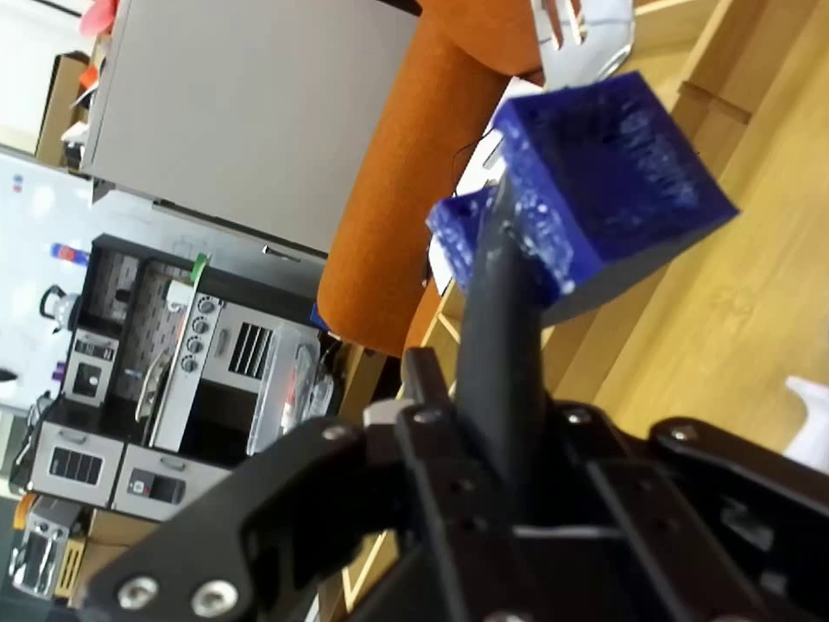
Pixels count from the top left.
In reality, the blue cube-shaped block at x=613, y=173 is 0.041 m wide.
